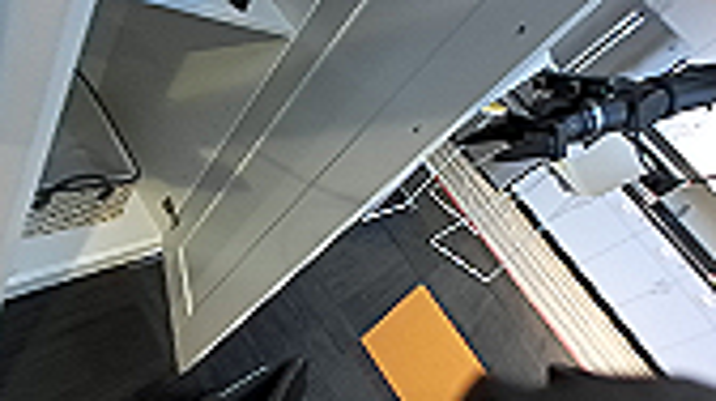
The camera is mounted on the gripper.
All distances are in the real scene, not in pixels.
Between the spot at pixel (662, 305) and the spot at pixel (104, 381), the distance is 12.8 feet.
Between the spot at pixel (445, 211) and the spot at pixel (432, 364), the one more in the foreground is the spot at pixel (432, 364).
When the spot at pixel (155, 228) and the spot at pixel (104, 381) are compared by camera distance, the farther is the spot at pixel (155, 228).
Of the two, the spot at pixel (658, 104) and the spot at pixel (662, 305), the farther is the spot at pixel (662, 305).
